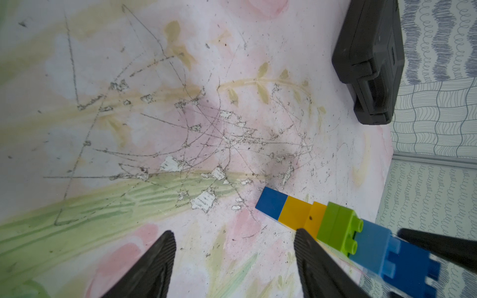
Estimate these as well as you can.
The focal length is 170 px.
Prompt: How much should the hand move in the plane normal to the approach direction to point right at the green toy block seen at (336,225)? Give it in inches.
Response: right: 3.2, then down: 1.0

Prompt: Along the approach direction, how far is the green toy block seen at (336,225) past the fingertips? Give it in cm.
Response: 3.0

